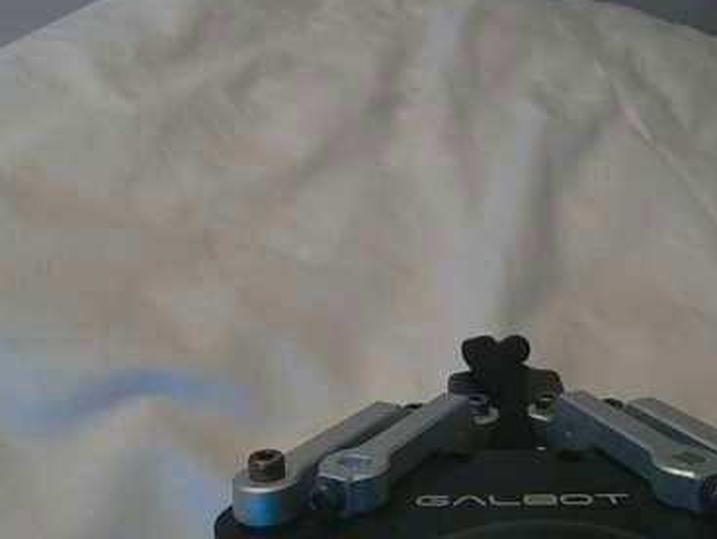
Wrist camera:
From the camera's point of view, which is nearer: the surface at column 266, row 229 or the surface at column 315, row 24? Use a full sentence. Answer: Between the surface at column 266, row 229 and the surface at column 315, row 24, the lens is nearest to the surface at column 266, row 229.
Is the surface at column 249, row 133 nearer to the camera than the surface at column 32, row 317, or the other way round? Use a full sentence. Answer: Of the surface at column 32, row 317 and the surface at column 249, row 133, the camera is closer to the surface at column 32, row 317.
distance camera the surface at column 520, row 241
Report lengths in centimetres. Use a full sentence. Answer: From the viewpoint of this photo, the surface at column 520, row 241 is 40.7 centimeters away.
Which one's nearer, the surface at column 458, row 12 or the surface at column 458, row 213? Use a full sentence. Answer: Between the surface at column 458, row 12 and the surface at column 458, row 213, the one closer to the camera is the surface at column 458, row 213.
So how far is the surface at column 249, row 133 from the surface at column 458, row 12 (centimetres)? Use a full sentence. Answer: The distance of the surface at column 249, row 133 from the surface at column 458, row 12 is about 52.5 centimeters.
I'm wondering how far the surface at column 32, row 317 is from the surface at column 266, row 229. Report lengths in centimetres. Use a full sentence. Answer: As the crow flies, the surface at column 266, row 229 to the surface at column 32, row 317 is 13.5 centimeters.
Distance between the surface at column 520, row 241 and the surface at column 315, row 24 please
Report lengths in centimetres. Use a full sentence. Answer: The distance separating the surface at column 520, row 241 and the surface at column 315, row 24 is roughly 41.8 centimeters.
